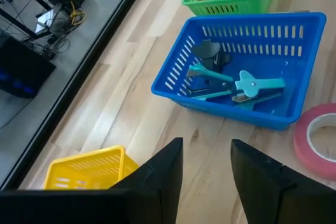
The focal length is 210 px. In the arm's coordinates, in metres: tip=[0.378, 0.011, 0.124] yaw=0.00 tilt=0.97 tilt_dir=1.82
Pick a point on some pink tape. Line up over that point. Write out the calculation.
Pink tape: at (332, 140)
Going straight down, the gripper lands at: (241, 192)
Gap right in the picture: about 0.091 m
Gap up in the picture: about 0.038 m
Picture right, in the arm's axes = (cos(yaw), sin(yaw)) = (cos(0.00), sin(0.00)) = (1.000, 0.000)
Picture up, in the arm's axes = (-sin(yaw), cos(yaw)) = (0.000, 1.000)
Move = gap right * picture right + gap up * picture up = 0.091 * (1.000, 0.000) + 0.038 * (0.000, 1.000) = (0.091, 0.038) m
Target = tip + move = (0.378, 0.011) + (0.091, 0.038) = (0.469, 0.049) m
Length of the move = sqrt(0.091^2 + 0.038^2) = 0.099 m
Already lined up (within 0.02 m)? 0.099 >= 0.02, so no
